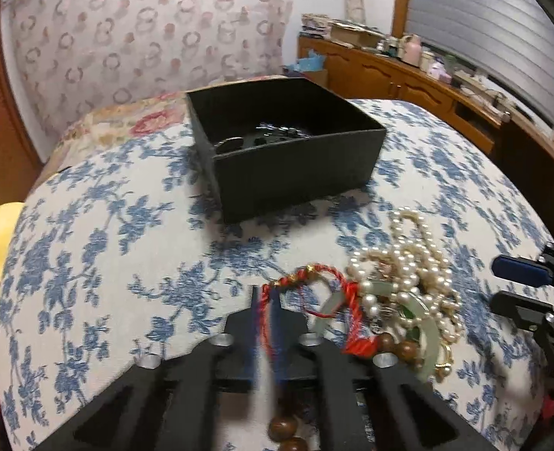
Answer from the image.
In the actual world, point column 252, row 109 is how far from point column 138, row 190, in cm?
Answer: The vector from point column 252, row 109 to point column 138, row 190 has a length of 13.7 cm.
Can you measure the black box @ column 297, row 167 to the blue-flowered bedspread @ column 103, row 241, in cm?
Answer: Going straight from the black box @ column 297, row 167 to the blue-flowered bedspread @ column 103, row 241 covers 15.2 cm.
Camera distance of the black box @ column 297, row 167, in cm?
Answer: The range from the camera to the black box @ column 297, row 167 is 14.6 cm.
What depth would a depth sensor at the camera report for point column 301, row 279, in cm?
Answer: The camera sees point column 301, row 279 at a depth of 13.7 cm.
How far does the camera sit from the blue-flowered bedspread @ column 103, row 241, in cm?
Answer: The estimated depth of the blue-flowered bedspread @ column 103, row 241 from the camera is 14.6 cm.
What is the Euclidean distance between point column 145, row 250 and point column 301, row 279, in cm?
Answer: A string stretched from point column 145, row 250 to point column 301, row 279 would measure 10.5 cm.
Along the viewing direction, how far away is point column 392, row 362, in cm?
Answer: Seen from the camera, point column 392, row 362 lies at a depth of 6.1 cm.
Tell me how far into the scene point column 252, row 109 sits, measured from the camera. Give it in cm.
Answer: The photo places point column 252, row 109 at a depth of 22.3 cm.
